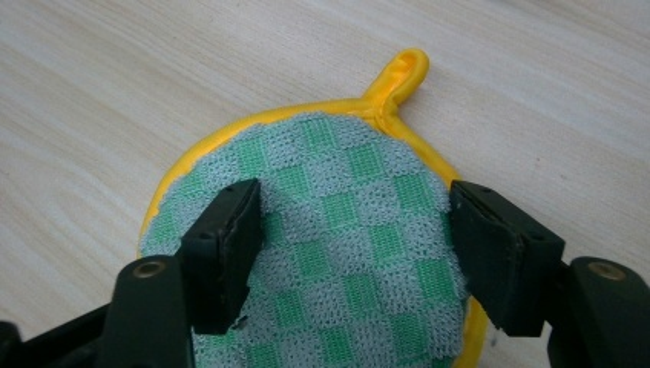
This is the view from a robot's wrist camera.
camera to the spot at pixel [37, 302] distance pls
134 millimetres
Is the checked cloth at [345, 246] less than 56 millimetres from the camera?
No
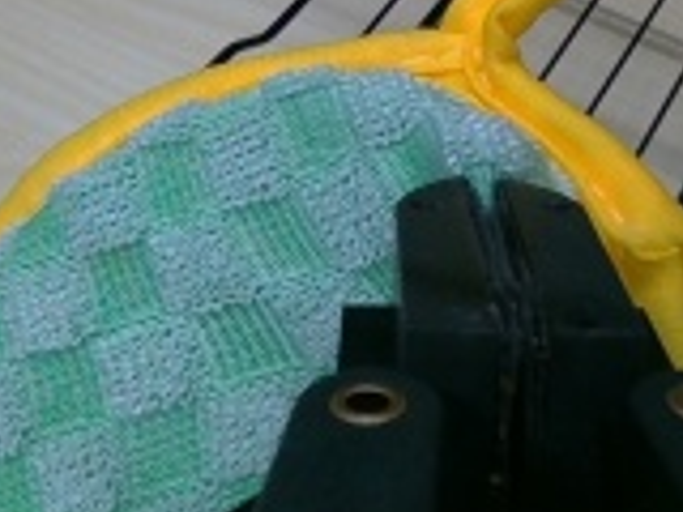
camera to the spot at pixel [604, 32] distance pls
322 millimetres
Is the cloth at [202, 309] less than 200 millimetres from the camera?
Yes
